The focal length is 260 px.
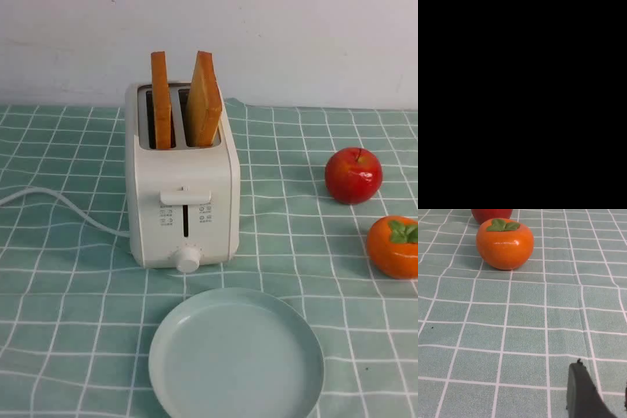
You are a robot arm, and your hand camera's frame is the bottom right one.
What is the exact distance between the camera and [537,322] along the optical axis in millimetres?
315

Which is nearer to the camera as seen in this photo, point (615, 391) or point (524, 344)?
point (615, 391)

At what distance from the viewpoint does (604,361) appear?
0.28 metres

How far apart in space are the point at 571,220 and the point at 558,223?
0.099ft

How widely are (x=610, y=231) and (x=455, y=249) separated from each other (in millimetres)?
285

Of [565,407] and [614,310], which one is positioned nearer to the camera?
[565,407]

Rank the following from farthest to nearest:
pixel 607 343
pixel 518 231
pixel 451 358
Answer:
pixel 518 231, pixel 607 343, pixel 451 358

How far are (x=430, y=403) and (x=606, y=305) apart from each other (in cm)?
23.7

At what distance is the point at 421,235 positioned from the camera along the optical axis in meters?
0.47

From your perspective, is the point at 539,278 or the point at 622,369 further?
the point at 539,278

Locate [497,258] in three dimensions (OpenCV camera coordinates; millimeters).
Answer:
(-34, -77, 369)

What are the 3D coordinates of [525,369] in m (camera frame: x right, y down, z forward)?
(0.003, 0.056, 0.262)

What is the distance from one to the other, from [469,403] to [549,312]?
0.491 ft

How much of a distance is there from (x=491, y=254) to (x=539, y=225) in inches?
7.39

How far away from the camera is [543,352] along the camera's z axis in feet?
0.92

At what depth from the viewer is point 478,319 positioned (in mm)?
313

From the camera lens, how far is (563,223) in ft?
1.73

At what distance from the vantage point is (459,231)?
49.0 centimetres

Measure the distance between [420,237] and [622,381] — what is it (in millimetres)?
402

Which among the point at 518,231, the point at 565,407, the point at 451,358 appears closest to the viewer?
the point at 565,407

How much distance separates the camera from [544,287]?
1.202 ft

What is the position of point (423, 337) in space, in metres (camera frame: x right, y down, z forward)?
(-0.111, 0.026, 0.288)

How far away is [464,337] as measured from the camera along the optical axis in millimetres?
290
